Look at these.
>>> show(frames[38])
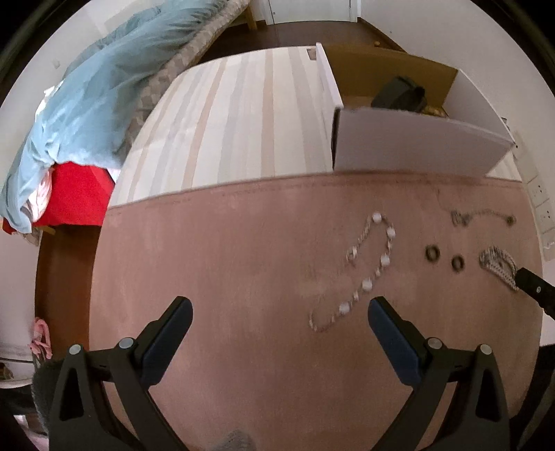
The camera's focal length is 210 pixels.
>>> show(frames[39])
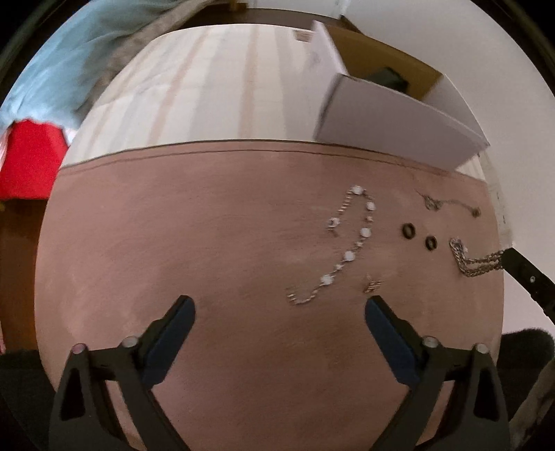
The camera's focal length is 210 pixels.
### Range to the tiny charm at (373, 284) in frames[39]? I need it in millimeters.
The distance between the lens and the tiny charm at (373, 284) in frames[39] is 140 millimeters.

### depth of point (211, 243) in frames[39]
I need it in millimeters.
Seen from the camera, point (211, 243) in frames[39] lies at a depth of 133 millimeters.

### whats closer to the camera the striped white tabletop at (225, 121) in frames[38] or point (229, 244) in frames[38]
In the depth comparison of the striped white tabletop at (225, 121) in frames[38] and point (229, 244) in frames[38], the closer one is point (229, 244) in frames[38].

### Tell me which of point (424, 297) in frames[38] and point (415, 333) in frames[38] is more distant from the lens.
Between point (424, 297) in frames[38] and point (415, 333) in frames[38], the one lying at greater depth is point (424, 297) in frames[38].

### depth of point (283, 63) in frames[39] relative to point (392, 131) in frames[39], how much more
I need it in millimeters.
Point (283, 63) in frames[39] is farther from the camera than point (392, 131) in frames[39] by 55 millimeters.

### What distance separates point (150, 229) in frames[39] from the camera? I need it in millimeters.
The range from the camera to point (150, 229) in frames[39] is 130 millimeters.

